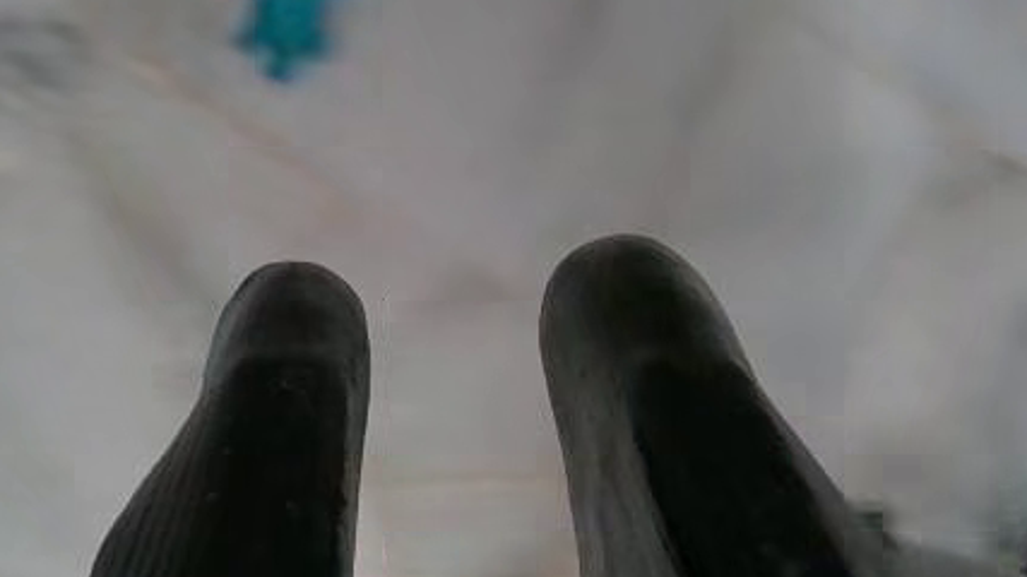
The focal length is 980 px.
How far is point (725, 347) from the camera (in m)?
0.083
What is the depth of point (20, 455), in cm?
69.7
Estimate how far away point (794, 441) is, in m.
0.072
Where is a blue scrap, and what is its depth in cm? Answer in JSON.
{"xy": [289, 10], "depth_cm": 67.4}
